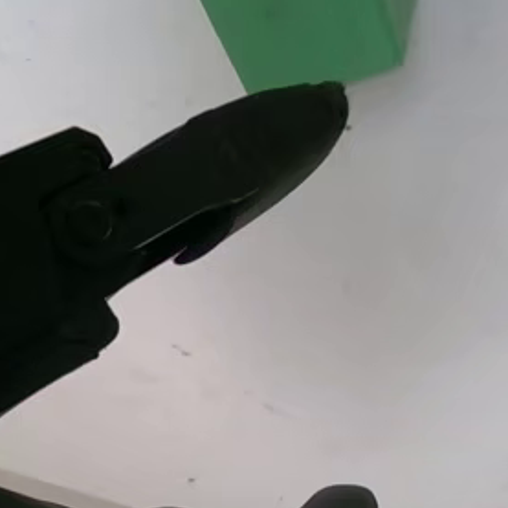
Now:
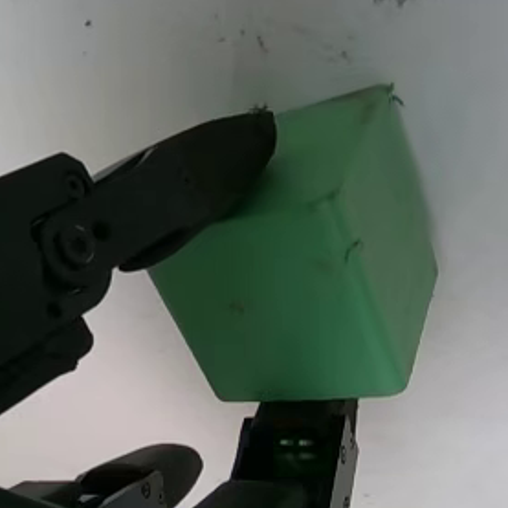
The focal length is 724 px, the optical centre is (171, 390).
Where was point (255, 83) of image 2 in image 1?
out of view
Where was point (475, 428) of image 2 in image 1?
[427, 188]
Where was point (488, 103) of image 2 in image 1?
out of view
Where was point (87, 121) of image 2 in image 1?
out of view
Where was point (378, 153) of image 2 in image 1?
out of view
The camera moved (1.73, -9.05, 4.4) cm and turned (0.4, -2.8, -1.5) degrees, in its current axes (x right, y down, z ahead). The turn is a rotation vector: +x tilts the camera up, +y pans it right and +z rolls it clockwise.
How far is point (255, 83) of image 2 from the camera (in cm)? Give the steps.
Match in image 1: out of view, so can't triangulate
Estimated depth ≈ 16.7 cm
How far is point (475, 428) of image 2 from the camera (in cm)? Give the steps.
Match in image 1: (427, 188)
Lens distortion: small
With the camera's turn undone = (427, 188) rotated by (-0.4, 2.8, 1.5) degrees = (472, 197)
Disparity in y = 197 − 428 = -231 px
Pixels from centre = 197 − 390 = -193 px
Depth = (focal length × move down − pixels from centre × move ahead) ÷ disparity = (724 × (-9.05) − (-193) × 4.4) ÷ (-231) = (-6552.2 − (-849.2)) ÷ (-231) = -5703 ÷ (-231) = 24.7 cm
